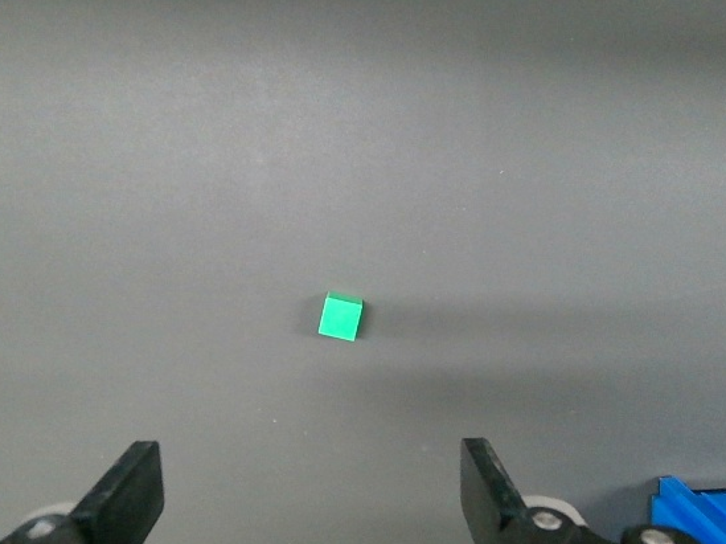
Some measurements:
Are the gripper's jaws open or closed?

Wide open

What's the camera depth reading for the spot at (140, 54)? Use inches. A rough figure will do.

19

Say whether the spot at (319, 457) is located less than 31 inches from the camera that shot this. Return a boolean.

True

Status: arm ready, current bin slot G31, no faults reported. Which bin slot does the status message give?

G31

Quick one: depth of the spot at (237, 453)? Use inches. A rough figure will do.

21

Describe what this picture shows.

A small green cube sits on a plain grey surface, with two black gripper fingers at the bottom edge and part of a blue object in the lower right corner.

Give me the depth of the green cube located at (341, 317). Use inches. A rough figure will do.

20

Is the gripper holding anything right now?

No, the gripper isn't holding anything.

